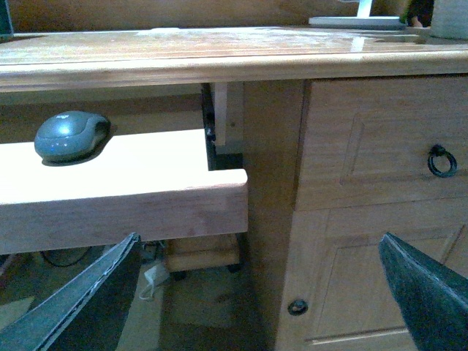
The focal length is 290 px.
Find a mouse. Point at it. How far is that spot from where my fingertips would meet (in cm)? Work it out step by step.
Where the fingertips would meet: at (257, 244), depth ≈ 10.0 cm
Mouse: at (69, 136), depth ≈ 26.2 cm
Ahead = object depth − fingertip depth = 26.2 − 10.0 = 16.2 cm
Right of the fingertips ≈ -15.7 cm
Down from the fingertips ≈ -6.1 cm
Distance = √(ahead² + right² + down²) = √(16.2² + (-15.7)² + (-6.1)²) = 23.4 cm
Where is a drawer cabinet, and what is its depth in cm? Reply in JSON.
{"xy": [373, 146], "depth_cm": 39.1}
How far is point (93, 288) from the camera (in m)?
0.07
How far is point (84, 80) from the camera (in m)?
0.29
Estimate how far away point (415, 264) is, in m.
0.08
